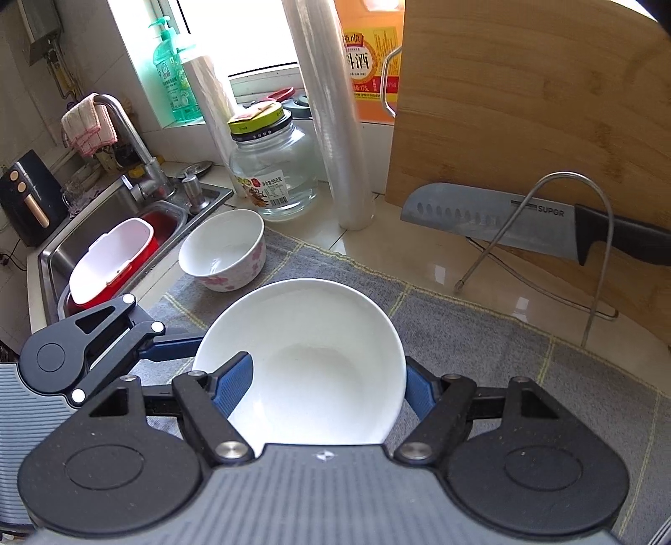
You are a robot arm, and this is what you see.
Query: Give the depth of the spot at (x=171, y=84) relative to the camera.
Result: 53.6 centimetres
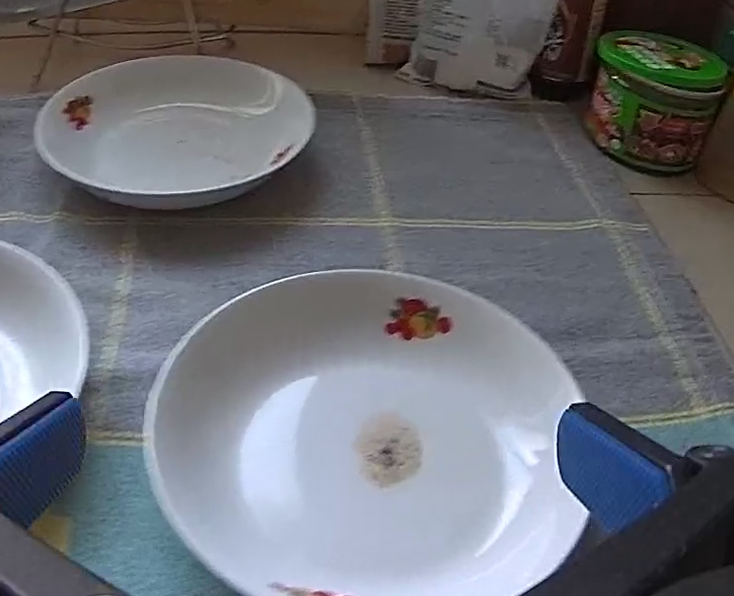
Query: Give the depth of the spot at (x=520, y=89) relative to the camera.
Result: 56.3 centimetres
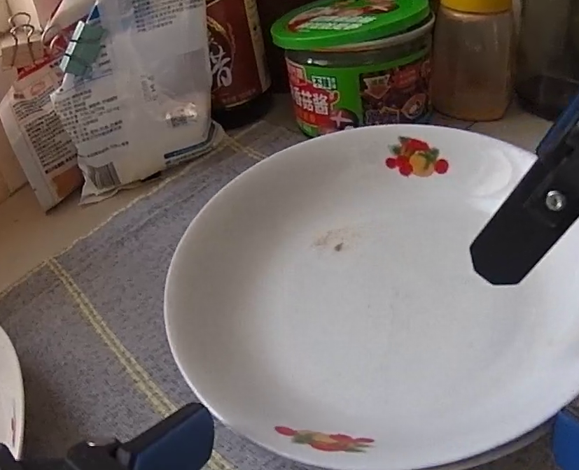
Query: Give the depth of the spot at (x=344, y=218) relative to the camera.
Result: 24.6 centimetres
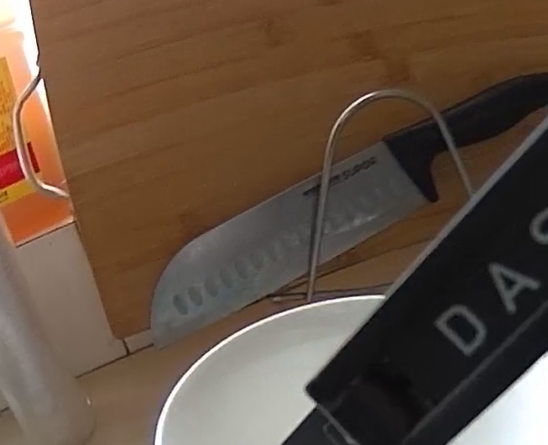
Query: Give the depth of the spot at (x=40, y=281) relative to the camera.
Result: 40.5 centimetres
